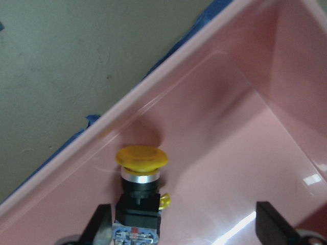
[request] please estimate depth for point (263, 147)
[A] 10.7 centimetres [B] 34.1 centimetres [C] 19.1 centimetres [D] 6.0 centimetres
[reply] C
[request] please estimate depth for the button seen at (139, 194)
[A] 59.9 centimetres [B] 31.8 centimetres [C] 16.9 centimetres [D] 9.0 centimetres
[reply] C
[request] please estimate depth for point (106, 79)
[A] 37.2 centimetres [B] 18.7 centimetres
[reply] B
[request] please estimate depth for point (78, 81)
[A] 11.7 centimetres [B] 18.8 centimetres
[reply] B
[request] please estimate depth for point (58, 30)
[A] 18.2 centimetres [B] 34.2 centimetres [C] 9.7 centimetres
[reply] A
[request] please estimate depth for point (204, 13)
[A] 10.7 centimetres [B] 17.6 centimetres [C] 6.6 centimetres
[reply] B
